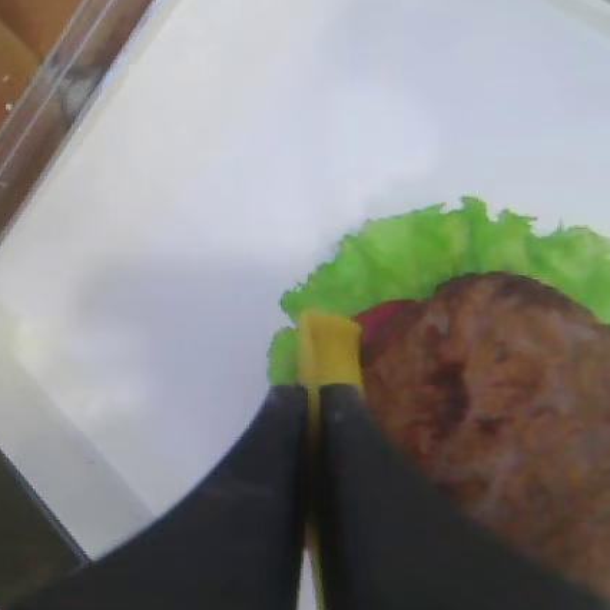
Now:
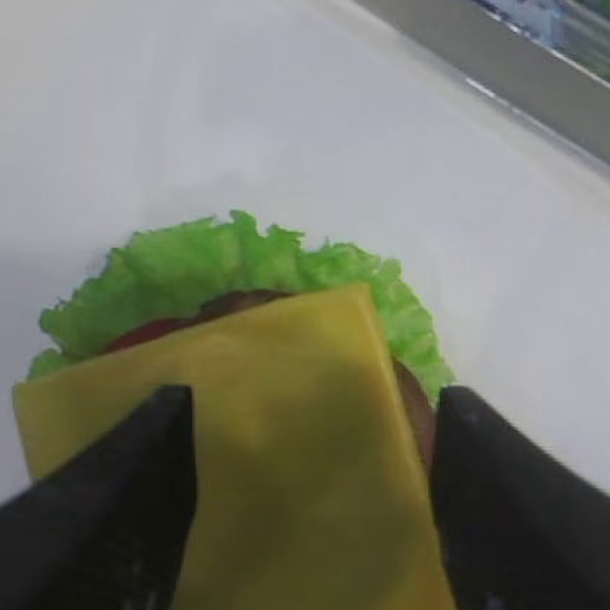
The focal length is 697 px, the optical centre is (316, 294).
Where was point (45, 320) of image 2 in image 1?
[285, 300]
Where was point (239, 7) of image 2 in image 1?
[461, 3]
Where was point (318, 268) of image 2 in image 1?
[550, 252]
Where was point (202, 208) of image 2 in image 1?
[422, 197]
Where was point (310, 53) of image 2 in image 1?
[533, 42]
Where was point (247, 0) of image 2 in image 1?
out of view
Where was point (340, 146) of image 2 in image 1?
[564, 132]
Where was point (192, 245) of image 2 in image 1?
[421, 231]
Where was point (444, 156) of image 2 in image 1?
out of view
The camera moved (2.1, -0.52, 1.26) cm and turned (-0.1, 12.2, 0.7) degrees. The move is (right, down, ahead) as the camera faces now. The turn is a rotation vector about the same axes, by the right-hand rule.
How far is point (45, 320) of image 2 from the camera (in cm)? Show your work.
In image 1: (285, 300)
Lens distortion: small
With the camera's turn undone = (285, 300) rotated by (0.1, -12.2, -0.7) degrees = (133, 300)
Disparity in x = 133 - 45 = 88 px
Pixels from centre = 133 - 316 = -183 px
Depth = (focal length * move right - pixels from centre * move ahead) / disparity = (697 * 2.1 - (-183) * 1.26) / 88 = (1463.7 - (-230.58)) / 88 = 1694.28 / 88 = 19.3 cm
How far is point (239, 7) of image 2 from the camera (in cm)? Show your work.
In image 1: (461, 3)
Lens distortion: small
With the camera's turn undone = (461, 3) rotated by (0.1, -12.2, -0.7) degrees = (307, 7)
Disparity in x = 307 - 239 = 68 px
Pixels from centre = 307 - 316 = -9 px
Depth = (focal length * move right - pixels from centre * move ahead) / disparity = (697 * 2.1 - (-9) * 1.26) / 68 = (1463.7 - (-11.34)) / 68 = 1475.04 / 68 = 21.7 cm
